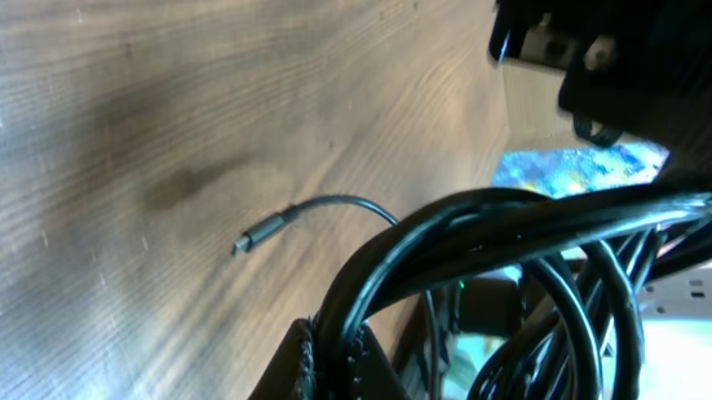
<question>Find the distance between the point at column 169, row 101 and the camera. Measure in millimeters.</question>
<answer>185 mm</answer>
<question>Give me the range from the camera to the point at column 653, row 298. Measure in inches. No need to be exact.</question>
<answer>13 in</answer>
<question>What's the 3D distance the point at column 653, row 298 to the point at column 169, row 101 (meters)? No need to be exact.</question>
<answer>0.37 m</answer>
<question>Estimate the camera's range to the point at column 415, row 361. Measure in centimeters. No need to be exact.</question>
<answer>41 cm</answer>
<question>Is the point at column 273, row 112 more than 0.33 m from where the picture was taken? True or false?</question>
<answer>False</answer>
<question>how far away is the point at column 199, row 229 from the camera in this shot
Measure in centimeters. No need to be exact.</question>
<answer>20 cm</answer>
